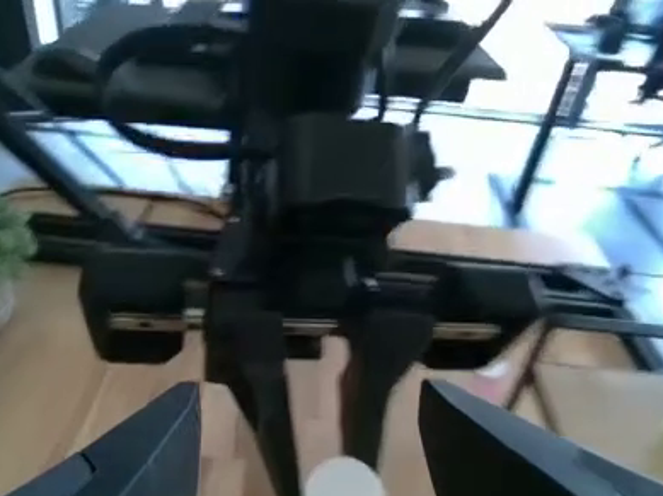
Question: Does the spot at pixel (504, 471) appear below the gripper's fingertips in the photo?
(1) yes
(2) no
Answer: 1

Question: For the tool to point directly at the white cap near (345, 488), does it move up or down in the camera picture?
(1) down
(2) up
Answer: 1

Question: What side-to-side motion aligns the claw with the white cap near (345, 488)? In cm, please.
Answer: 1.4 cm to the right.

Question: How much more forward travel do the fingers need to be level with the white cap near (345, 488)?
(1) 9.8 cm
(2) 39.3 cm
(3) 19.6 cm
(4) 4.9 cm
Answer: 4

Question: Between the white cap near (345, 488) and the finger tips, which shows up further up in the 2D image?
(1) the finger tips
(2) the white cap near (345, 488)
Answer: 1

